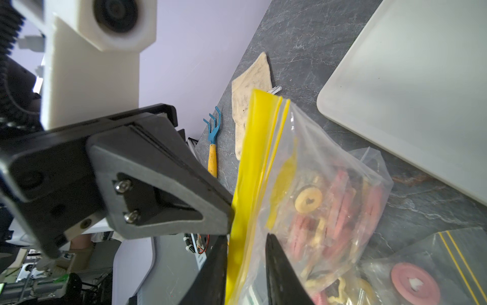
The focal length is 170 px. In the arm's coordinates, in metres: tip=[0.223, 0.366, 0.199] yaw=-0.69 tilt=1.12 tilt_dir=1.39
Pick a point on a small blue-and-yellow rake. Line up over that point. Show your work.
Small blue-and-yellow rake: at (213, 142)
Where the gripper would land: (352, 240)
Error right in the picture ≈ -0.311 m
Error up in the picture ≈ 0.234 m
Picture right, in the arm's axes = (cos(yaw), sin(yaw)) = (cos(-0.69), sin(-0.69)) = (0.771, -0.637)
Picture up, in the arm's axes = (-sin(yaw), cos(yaw)) = (0.637, 0.771)
Move = error right × picture right + error up × picture up = -0.311 × (0.771, -0.637) + 0.234 × (0.637, 0.771) = (-0.091, 0.379) m
Target = tip + move = (0.223, 0.366) + (-0.091, 0.379) = (0.132, 0.745) m
Distance to move = √((-0.091)² + 0.379²) = 0.390 m
Lined up before the move (within 0.02 m)? 0.390 ≥ 0.02, so no
